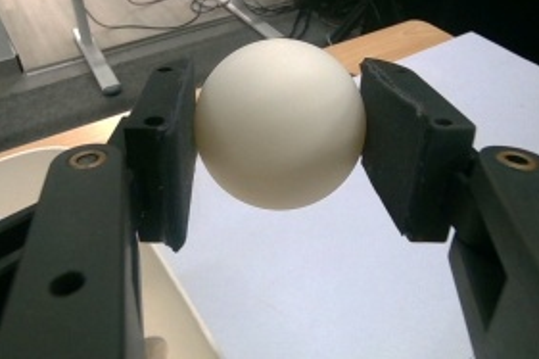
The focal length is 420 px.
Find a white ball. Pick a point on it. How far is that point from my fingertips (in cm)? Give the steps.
Where the fingertips would meet: pixel (269, 110), depth ≈ 10.8 cm
White ball: pixel (281, 106), depth ≈ 10.2 cm
Forward = object depth - fingertip depth = 10.2 - 10.8 = -0.6 cm
Right of the fingertips ≈ 0.3 cm
Down from the fingertips ≈ -0.1 cm
Straight-line distance = sqrt(forward^2 + right^2 + down^2) = sqrt((-0.6)^2 + 0.3^2 + (-0.1)^2) = 0.7 cm
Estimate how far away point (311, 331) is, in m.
0.298
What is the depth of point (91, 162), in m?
0.077
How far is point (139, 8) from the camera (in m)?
2.223
